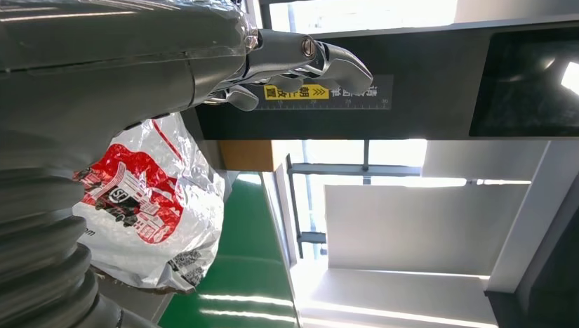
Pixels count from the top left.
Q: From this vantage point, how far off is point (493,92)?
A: 366 mm
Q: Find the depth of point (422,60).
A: 368 mm
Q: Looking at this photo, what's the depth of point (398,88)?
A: 388 mm
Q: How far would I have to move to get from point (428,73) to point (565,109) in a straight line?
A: 165 mm
